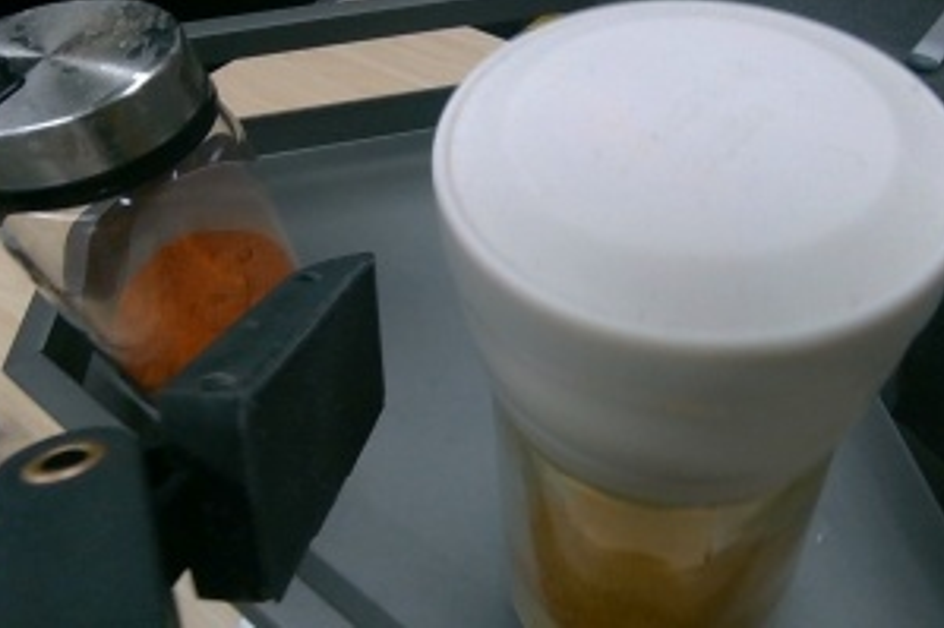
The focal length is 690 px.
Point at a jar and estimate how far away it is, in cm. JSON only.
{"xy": [74, 121], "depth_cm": 12.9}
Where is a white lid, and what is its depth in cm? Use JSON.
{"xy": [705, 187], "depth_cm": 7.2}
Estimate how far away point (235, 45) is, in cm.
24.0
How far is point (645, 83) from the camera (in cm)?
8.4
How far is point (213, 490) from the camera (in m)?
0.065
